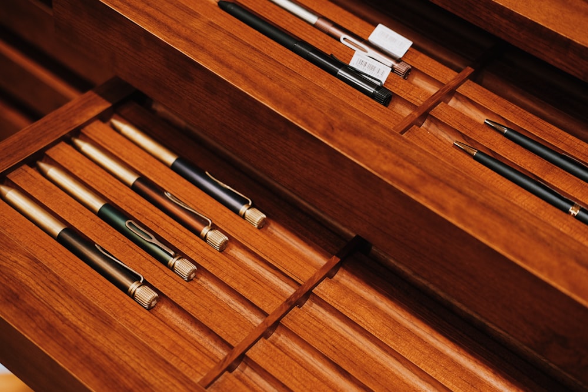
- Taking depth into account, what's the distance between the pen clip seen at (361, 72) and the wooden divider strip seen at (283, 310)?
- 7.4 inches.
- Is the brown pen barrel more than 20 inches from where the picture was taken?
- Yes.
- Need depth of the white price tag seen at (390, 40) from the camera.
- 31.3 inches.
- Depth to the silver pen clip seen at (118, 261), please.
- 28.2 inches.
